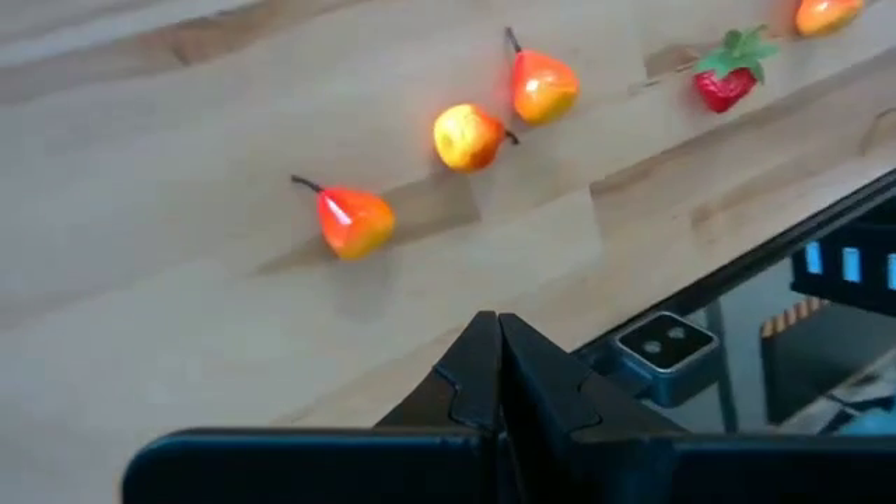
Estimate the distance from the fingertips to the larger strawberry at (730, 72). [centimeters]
23.7 cm
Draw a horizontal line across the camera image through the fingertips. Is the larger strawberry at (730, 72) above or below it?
above
